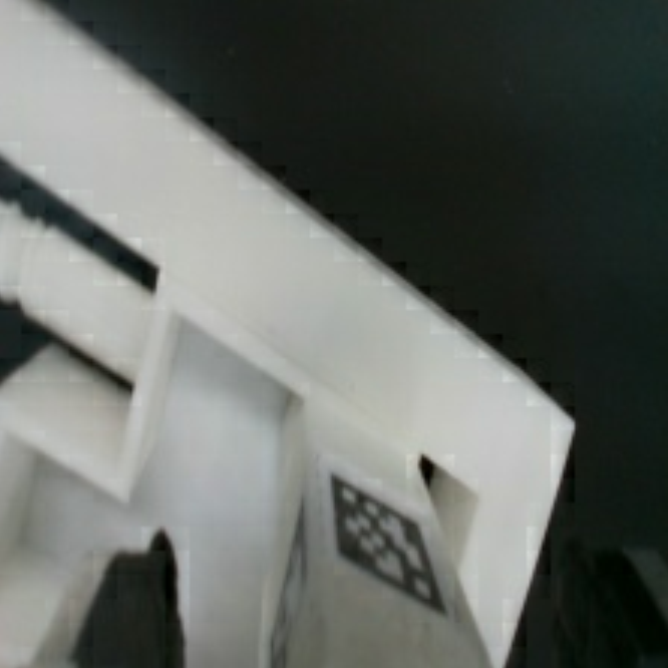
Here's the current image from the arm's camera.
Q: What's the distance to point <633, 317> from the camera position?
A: The distance from the camera to point <633, 317> is 156 millimetres.
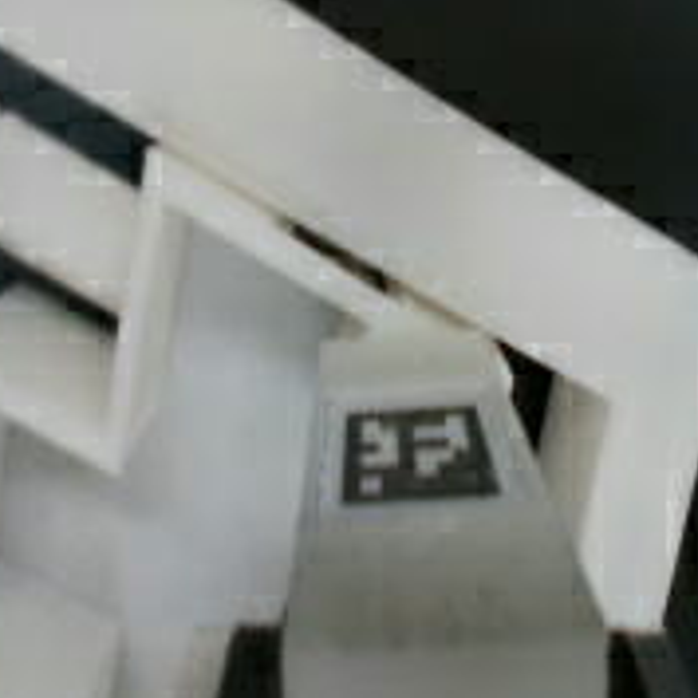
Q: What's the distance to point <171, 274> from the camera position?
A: The distance from the camera to point <171, 274> is 137 millimetres.
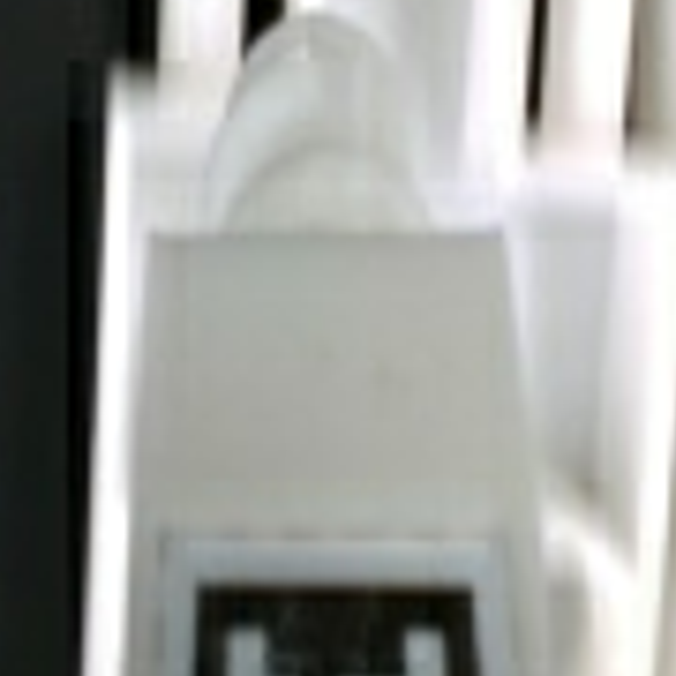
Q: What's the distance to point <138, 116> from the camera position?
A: The distance from the camera to point <138, 116> is 222 millimetres.
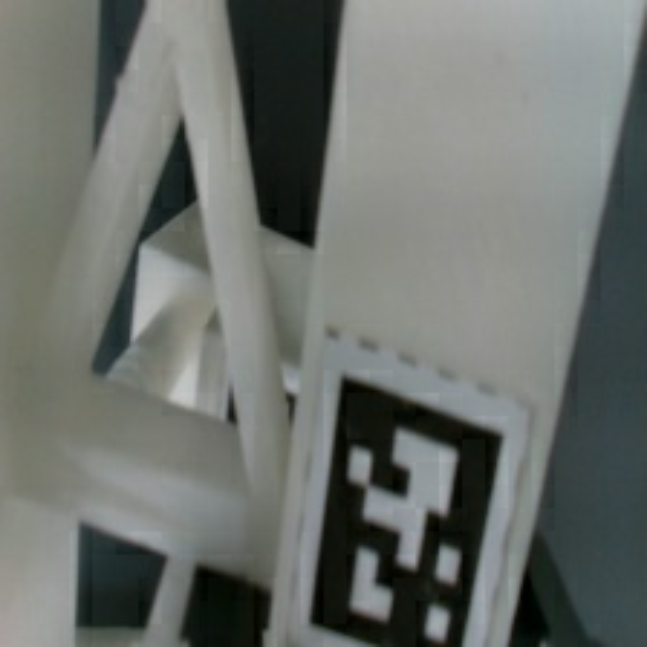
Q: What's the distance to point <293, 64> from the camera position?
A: The distance from the camera to point <293, 64> is 217 millimetres.
